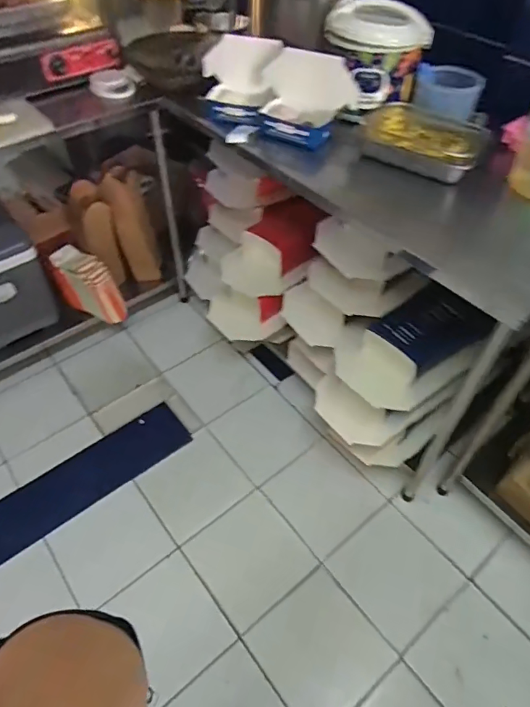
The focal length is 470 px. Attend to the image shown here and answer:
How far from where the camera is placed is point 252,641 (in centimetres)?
130.3

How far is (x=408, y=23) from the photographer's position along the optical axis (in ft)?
4.148

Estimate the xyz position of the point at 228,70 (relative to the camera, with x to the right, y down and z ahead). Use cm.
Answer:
(-10.6, -83.2, 139.3)

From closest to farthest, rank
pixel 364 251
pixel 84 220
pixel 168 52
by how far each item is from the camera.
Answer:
pixel 364 251, pixel 168 52, pixel 84 220

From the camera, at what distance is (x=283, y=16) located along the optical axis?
4.533ft

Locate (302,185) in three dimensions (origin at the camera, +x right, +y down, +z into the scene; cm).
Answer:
(10.6, -47.8, 134.8)

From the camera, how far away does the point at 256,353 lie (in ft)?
6.358

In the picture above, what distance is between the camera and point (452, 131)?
132.2 cm

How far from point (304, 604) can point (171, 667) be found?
39.6 cm

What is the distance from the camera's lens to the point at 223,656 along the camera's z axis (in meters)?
1.270

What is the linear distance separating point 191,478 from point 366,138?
1163mm

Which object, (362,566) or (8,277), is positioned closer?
(362,566)

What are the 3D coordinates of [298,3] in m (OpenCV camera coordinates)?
(0.095, -1.002, 1.354)

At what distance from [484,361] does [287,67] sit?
0.925 m

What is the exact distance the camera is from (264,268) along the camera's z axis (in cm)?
167.8

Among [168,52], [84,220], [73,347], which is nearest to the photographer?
[168,52]

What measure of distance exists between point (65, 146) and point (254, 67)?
3.936 feet

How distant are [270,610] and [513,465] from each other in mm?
803

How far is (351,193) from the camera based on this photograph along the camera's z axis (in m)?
1.325

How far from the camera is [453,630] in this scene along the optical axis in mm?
1300

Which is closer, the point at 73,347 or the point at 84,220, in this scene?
the point at 84,220

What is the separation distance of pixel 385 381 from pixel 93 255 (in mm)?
1191

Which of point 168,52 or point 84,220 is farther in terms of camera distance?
point 84,220
